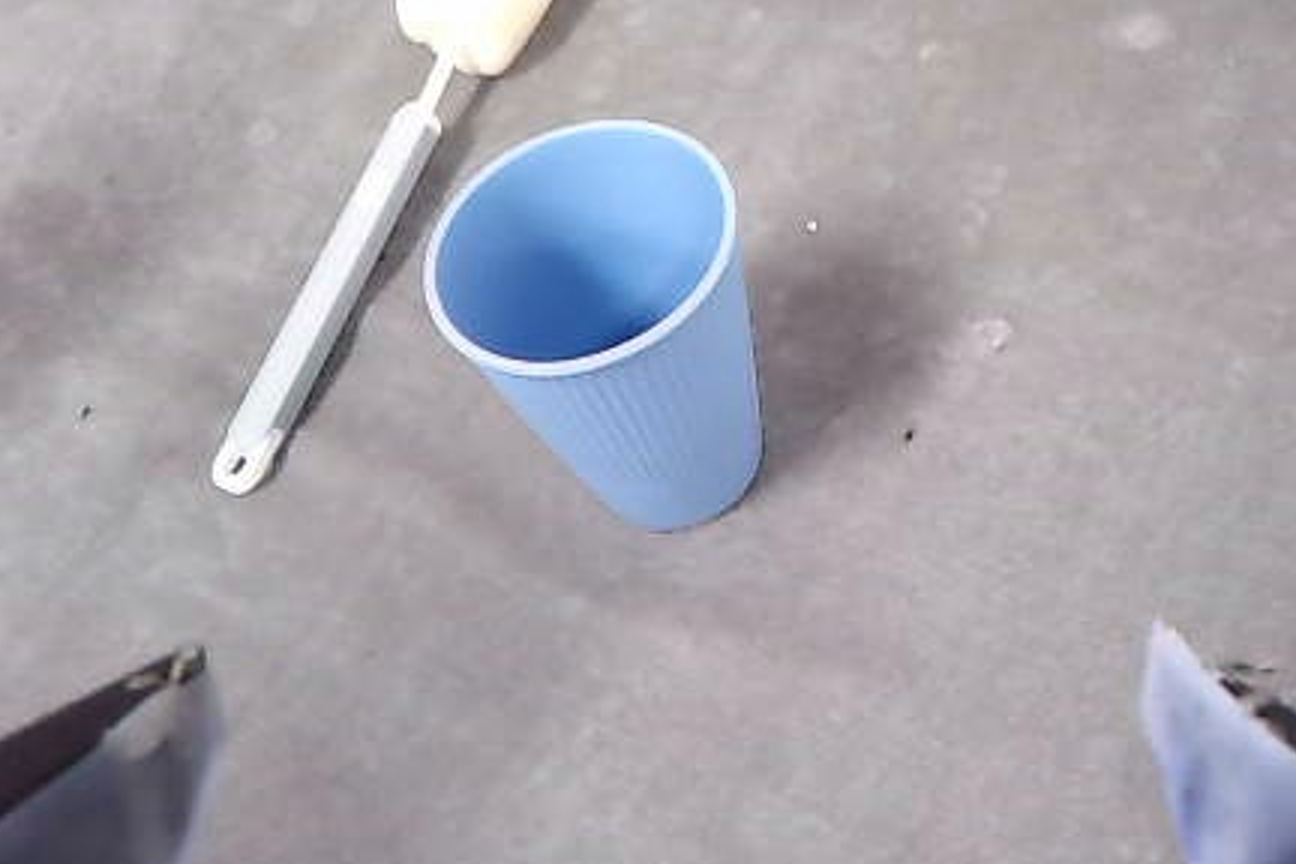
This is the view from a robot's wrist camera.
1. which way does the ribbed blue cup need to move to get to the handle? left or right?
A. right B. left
B
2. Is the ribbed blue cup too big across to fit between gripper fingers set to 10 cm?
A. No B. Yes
A
